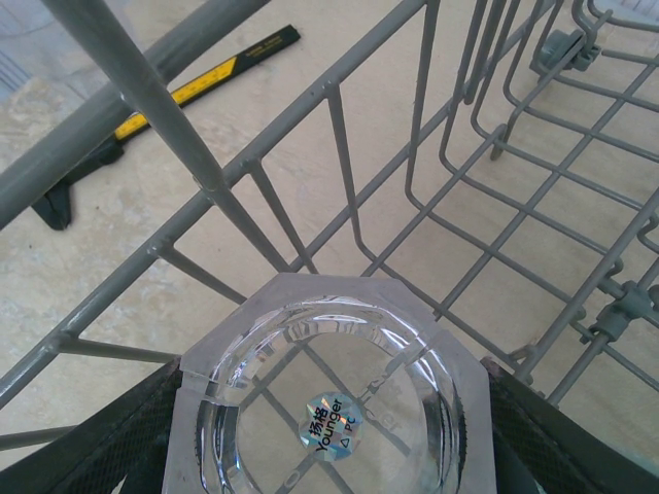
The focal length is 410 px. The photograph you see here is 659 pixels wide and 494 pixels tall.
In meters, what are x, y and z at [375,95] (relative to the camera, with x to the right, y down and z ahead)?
(0.035, -0.109, 0.295)

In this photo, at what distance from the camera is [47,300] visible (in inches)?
10.52

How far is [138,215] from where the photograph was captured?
28.3cm

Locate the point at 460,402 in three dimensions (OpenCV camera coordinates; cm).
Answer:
(2.6, 3.1, 7.8)

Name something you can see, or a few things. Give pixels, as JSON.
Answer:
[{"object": "clear cup", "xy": [324, 351]}]

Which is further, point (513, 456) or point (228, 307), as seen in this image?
point (228, 307)

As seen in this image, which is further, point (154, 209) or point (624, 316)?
point (154, 209)

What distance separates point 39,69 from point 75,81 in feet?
0.134

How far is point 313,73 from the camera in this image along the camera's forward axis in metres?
0.309

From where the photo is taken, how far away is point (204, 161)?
0.068 meters

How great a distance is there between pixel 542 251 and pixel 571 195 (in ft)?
0.144

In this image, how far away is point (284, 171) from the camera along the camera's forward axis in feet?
0.925

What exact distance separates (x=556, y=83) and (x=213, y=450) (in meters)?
0.309

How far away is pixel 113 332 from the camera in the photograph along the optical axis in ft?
0.831

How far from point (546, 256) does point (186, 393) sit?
0.223 metres

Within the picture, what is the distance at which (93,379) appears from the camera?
0.792 ft

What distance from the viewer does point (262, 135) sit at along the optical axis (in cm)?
9.8

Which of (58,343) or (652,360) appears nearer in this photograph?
(58,343)
